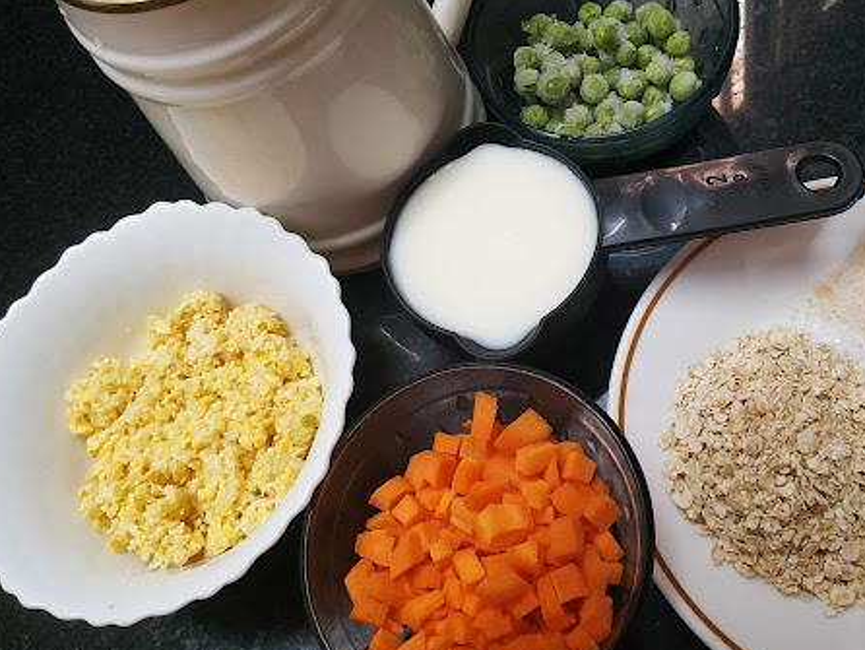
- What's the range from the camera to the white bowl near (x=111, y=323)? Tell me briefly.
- I'd say 0.439 m.
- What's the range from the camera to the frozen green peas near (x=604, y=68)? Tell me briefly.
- I'd say 0.483 m.
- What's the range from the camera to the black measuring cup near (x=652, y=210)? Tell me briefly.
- I'd say 0.431 m.
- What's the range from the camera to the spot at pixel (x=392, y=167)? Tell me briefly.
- I'd say 0.437 m.
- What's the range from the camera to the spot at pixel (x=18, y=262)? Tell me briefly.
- I'd say 0.513 m.
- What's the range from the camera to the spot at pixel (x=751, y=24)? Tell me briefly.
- I'd say 0.505 m.
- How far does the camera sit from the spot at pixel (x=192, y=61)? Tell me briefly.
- 0.373 m, roughly.
